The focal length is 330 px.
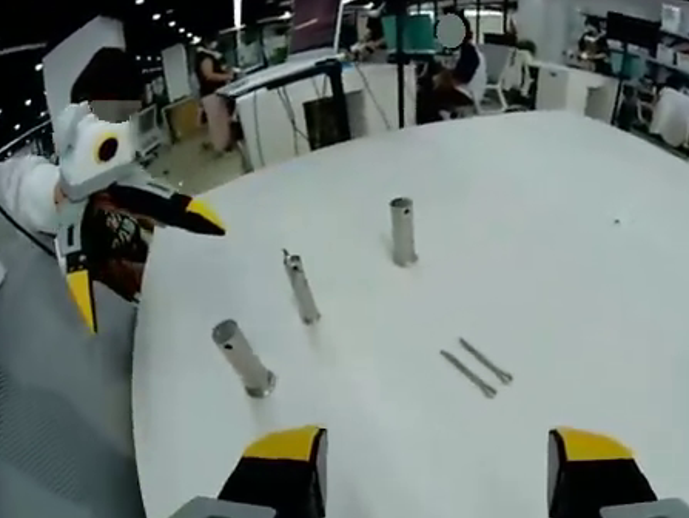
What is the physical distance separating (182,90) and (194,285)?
17.059 feet

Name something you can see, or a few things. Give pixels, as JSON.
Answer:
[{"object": "monitor", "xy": [316, 8]}]

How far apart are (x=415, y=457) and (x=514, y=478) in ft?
0.209

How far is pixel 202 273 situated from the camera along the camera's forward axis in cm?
37.0

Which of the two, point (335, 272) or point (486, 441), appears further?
point (335, 272)

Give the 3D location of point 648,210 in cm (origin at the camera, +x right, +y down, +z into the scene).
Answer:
(44.2, -8.8, 32.5)

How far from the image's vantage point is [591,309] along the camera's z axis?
224mm

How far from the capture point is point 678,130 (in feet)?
6.329

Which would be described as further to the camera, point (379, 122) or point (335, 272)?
point (379, 122)

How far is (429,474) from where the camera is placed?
160 mm

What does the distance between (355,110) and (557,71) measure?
7.160 ft

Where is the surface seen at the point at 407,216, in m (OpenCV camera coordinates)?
(0.054, -0.037, 0.279)

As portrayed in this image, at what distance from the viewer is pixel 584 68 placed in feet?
9.288

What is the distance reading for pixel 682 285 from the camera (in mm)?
210

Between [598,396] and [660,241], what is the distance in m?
0.279

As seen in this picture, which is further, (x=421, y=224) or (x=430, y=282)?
(x=421, y=224)

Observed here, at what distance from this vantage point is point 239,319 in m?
0.296

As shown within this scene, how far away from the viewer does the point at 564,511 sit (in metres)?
0.049
